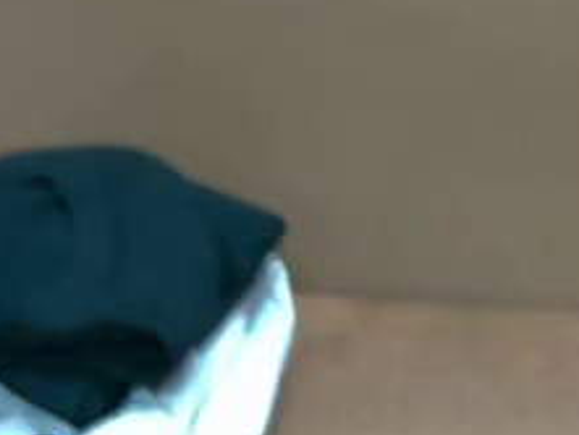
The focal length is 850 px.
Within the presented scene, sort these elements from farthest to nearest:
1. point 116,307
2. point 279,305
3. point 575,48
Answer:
point 279,305, point 575,48, point 116,307

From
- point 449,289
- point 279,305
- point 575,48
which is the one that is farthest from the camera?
point 449,289

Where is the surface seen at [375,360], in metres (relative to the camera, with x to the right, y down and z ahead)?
(0.067, 0.107, 0.650)

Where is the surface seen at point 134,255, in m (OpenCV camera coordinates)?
(-0.080, 0.020, 0.498)

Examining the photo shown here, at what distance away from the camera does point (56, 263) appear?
1.592 feet

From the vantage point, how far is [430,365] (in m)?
0.639

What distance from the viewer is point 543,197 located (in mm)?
637

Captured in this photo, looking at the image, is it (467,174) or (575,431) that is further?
(467,174)

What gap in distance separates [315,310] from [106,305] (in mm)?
279

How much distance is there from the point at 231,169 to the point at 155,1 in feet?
0.449

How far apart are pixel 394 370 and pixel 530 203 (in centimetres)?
16.5

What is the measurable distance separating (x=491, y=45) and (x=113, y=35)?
26.2 cm

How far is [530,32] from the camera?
56.4cm

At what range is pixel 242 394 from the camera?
530 mm

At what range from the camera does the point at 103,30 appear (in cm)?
63.0

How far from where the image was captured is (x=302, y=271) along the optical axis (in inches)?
28.36

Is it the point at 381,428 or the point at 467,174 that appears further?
the point at 467,174

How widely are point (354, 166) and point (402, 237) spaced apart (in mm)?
74

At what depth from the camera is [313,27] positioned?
1.951 feet

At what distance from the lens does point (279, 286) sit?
63.0 centimetres

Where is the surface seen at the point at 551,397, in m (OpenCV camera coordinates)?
(0.189, 0.132, 0.601)

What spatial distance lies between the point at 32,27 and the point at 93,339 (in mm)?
281

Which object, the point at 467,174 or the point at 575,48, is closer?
the point at 575,48
